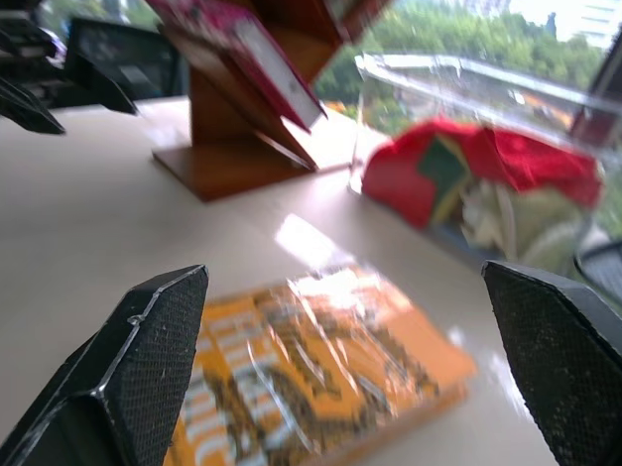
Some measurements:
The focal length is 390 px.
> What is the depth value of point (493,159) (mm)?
Depth: 359mm.
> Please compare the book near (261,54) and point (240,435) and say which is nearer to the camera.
Point (240,435) is closer to the camera.
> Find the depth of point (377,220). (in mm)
Looks like 476mm.
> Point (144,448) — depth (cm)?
I'd estimate 6.5cm.
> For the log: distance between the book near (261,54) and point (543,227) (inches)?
Roughly 11.8in.
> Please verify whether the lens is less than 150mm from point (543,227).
nope
